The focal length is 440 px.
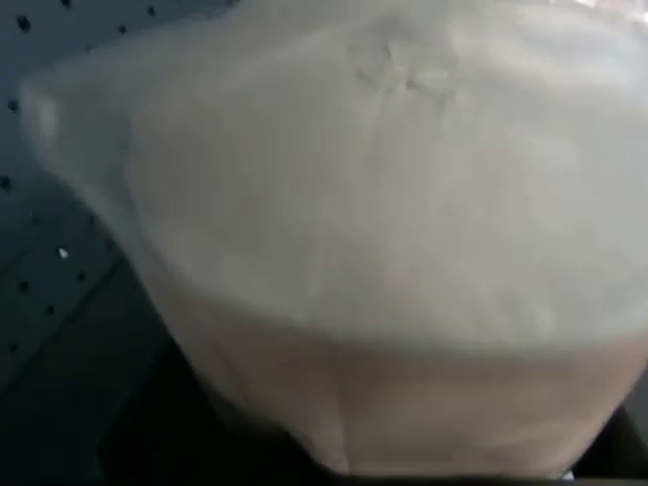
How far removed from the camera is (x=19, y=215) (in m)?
0.233

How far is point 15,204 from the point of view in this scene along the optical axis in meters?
0.230

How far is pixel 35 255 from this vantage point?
0.812ft

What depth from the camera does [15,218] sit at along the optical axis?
9.16 inches

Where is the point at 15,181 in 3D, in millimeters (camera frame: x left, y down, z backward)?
(147, -29, -227)

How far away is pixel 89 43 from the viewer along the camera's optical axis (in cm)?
24.3

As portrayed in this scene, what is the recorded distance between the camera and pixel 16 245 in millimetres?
236

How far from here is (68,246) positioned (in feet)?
0.864

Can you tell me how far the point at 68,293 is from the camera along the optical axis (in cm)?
26.8

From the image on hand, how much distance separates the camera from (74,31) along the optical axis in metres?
0.238

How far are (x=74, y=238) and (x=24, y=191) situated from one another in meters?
0.041

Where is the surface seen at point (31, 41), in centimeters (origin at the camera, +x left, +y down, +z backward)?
(13.4, -9.3, -21.9)

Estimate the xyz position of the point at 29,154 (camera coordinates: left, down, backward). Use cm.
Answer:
(13.8, -4.2, -22.3)
